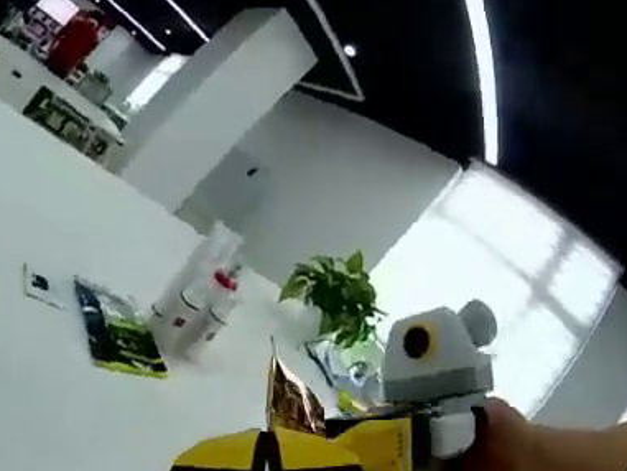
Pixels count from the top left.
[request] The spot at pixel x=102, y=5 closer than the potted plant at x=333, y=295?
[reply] no
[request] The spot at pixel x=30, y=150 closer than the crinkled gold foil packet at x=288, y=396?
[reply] no
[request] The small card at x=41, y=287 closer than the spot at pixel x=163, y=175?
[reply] yes
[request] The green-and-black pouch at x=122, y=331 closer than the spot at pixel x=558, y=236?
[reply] yes
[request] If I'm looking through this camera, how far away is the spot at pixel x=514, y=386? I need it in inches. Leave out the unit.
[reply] 80.8
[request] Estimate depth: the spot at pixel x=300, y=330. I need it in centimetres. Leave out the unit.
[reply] 134.1
